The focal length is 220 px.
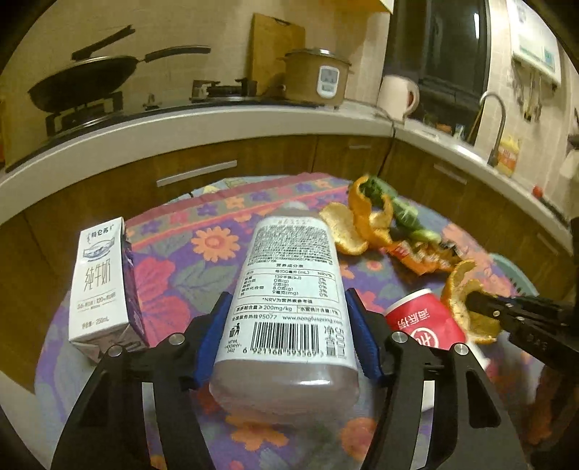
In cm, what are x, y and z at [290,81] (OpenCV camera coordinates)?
(0.4, -61.5, 70.5)

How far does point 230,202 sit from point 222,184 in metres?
0.062

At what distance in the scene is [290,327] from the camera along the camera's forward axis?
81mm

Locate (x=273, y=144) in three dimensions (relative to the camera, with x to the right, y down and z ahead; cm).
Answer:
(-3.2, -18.7, 40.7)

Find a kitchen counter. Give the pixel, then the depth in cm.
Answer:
(217, 116), 28.9 cm

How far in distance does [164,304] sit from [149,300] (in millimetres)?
17

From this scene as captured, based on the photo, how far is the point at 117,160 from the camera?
215 mm

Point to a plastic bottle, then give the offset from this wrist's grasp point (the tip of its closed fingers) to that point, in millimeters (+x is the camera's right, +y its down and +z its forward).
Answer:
(290, 292), offset (0, -11, -32)

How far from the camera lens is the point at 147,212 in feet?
0.844

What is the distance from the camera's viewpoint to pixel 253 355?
0.236 ft

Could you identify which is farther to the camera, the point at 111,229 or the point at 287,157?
the point at 287,157

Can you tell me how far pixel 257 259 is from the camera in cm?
12.0

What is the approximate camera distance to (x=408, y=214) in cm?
26.0

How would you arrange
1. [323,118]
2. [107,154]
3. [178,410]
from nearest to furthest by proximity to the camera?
[178,410] < [107,154] < [323,118]

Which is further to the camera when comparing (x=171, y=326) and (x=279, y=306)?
(x=171, y=326)

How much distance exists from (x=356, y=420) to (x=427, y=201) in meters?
0.848

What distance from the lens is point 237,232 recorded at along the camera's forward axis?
0.243 meters

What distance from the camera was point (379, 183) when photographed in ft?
1.047

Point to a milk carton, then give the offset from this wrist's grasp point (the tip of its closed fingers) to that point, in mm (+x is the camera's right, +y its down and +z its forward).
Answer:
[103,278], offset (-143, -4, -5)
